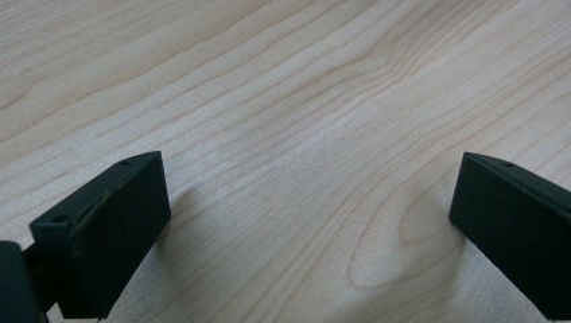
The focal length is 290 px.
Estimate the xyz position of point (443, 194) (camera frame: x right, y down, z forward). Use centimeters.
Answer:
(4.1, 0.8, 7.4)

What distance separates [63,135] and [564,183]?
13.4 cm

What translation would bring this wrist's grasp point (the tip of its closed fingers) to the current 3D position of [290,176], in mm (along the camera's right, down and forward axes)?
(-9, -3, -37)

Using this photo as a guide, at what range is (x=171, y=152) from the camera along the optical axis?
78 mm

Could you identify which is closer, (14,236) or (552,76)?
(14,236)

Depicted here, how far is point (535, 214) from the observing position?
46mm

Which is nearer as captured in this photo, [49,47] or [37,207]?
[37,207]

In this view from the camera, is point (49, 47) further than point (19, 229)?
Yes

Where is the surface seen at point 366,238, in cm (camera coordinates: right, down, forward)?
(2.0, 1.8, 6.9)

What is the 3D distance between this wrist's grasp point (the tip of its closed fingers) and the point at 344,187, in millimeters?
39

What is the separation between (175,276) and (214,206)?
0.02m

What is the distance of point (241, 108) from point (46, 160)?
54mm

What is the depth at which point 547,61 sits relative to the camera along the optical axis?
0.09 meters

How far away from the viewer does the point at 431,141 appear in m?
0.08

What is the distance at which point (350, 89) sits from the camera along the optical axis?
86 millimetres

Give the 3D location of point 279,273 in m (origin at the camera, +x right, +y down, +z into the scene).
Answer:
(-0.001, 0.026, 0.066)

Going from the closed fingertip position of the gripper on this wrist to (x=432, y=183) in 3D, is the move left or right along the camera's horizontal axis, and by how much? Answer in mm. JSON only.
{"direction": "right", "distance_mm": 28}

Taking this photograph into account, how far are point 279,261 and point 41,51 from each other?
0.327ft

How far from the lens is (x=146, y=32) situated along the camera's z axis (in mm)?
96

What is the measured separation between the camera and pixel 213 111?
8.3 cm

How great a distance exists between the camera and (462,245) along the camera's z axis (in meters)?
0.07

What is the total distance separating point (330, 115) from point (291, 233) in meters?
0.04

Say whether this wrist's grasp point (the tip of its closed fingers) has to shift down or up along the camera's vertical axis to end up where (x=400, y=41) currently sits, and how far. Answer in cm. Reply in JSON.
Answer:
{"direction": "up", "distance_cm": 4.6}

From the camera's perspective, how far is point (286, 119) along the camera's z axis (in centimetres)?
8.2

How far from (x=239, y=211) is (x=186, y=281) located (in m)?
0.02
